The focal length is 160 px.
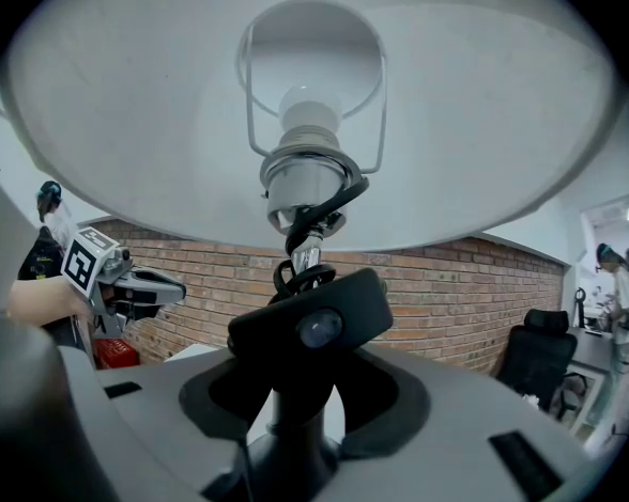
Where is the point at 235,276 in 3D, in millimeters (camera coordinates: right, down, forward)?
(-367, 116, 700)

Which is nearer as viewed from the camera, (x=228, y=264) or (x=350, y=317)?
(x=350, y=317)

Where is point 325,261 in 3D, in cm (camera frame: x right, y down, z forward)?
(5.0, 4.5, 70.9)

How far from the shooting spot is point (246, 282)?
697 millimetres

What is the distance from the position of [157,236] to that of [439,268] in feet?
5.153

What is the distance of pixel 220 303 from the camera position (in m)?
0.683

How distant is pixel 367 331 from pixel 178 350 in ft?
3.638

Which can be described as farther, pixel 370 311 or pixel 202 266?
pixel 202 266

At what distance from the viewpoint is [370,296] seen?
0.074 m

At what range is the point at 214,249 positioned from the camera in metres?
0.715

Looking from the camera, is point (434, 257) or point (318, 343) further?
point (434, 257)

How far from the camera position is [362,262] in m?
0.708

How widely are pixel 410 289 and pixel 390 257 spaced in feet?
0.596

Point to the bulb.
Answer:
(308, 121)

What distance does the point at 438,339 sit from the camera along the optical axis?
660mm

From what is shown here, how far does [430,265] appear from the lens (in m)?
0.706

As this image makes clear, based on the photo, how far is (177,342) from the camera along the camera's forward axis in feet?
2.134

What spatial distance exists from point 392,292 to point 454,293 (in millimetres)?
381
